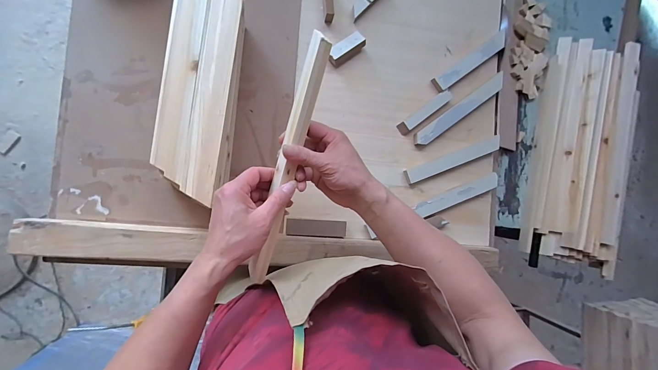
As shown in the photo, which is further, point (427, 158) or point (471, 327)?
point (427, 158)

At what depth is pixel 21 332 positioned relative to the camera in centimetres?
124.3

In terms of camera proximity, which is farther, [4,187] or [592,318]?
[4,187]

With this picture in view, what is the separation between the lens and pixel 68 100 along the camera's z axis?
0.534 meters

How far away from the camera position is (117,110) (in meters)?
0.548

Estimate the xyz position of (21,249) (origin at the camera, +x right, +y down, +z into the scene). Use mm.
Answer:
(-487, 103, 484)

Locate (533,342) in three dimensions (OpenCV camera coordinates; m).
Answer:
(0.223, 0.172, 0.334)

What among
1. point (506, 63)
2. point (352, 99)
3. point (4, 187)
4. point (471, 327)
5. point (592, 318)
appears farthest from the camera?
point (4, 187)

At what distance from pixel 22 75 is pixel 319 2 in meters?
1.439

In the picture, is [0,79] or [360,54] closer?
[360,54]

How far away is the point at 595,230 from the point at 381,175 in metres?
0.498

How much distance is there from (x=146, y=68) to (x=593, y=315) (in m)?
1.169

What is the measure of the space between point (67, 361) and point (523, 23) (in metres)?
1.643

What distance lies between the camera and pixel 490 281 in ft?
1.334

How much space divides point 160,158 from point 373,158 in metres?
0.374

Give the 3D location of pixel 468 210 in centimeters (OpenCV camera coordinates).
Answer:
(28.6, 5.2, 62.6)

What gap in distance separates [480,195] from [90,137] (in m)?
0.752

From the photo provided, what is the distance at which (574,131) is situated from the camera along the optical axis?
27.59 inches

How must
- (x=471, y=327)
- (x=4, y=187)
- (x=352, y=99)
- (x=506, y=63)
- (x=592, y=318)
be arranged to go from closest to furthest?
(x=471, y=327)
(x=352, y=99)
(x=506, y=63)
(x=592, y=318)
(x=4, y=187)

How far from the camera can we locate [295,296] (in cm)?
34.3

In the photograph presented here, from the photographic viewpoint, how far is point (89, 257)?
1.615 feet

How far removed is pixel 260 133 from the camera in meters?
0.582

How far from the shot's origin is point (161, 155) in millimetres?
473
